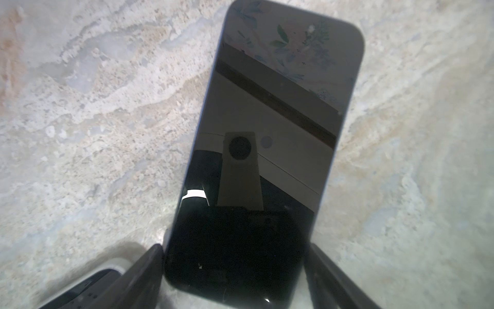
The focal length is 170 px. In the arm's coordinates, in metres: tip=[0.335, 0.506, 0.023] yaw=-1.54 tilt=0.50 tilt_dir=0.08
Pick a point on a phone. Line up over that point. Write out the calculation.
Phone: pixel (267, 120)
Spot straight below the gripper: (232, 253)
Offset right in the picture ~ 0.018 m
Offset up in the picture ~ 0.066 m
Picture right, in the arm's axes = (cos(yaw), sin(yaw)) = (cos(-1.54), sin(-1.54)) = (0.031, -1.000)
Picture up, in the arm's axes = (-sin(yaw), cos(yaw)) = (1.000, 0.031)
Move = offset right * picture right + offset up * picture up = 0.018 * (0.031, -1.000) + 0.066 * (1.000, 0.031) = (0.067, -0.016) m
New position = tip + move = (0.335, 0.506) + (0.067, -0.016) = (0.402, 0.490) m
Length of the move = sqrt(0.067**2 + (-0.016)**2) = 0.069 m
Lined up already (within 0.02 m)? 0.069 >= 0.02, so no
